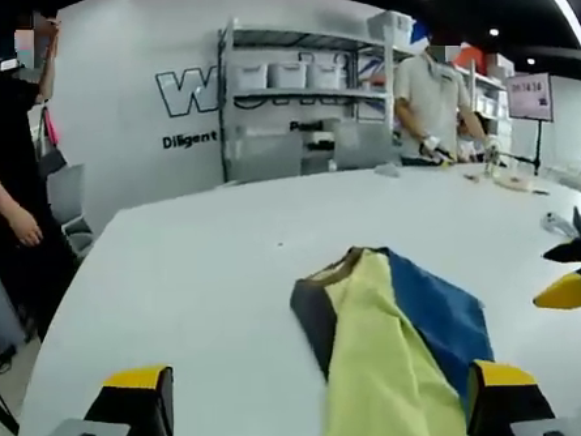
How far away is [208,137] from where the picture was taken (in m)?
2.542

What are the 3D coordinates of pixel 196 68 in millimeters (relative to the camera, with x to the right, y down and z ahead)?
(-930, -1450, 2297)

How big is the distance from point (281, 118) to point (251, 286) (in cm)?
261.8

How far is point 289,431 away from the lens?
0.192m

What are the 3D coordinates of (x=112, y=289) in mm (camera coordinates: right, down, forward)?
(-336, 122, 430)

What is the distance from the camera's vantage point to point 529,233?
53.3 cm

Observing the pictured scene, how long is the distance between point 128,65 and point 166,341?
8.843 feet

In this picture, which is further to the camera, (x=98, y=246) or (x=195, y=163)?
(x=195, y=163)

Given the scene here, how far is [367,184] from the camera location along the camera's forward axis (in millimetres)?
1000

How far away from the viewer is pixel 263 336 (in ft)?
1.038

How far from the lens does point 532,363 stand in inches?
7.76

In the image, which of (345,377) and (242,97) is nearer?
(345,377)

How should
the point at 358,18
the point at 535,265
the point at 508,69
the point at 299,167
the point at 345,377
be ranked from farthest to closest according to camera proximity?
the point at 508,69 > the point at 358,18 > the point at 299,167 > the point at 535,265 > the point at 345,377

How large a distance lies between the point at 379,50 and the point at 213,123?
1.930 m

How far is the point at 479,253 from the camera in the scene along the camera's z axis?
0.458m

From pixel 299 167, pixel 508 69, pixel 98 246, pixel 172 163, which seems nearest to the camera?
pixel 98 246

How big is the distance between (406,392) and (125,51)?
2977 mm

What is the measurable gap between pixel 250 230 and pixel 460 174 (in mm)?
1133

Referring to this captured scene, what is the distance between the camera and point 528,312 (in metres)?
0.278

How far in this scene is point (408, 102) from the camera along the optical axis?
1.408m

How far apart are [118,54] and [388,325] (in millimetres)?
2915

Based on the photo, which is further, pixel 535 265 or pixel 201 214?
pixel 201 214

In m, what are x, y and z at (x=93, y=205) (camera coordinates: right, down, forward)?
(-1.883, -0.167, 2.154)
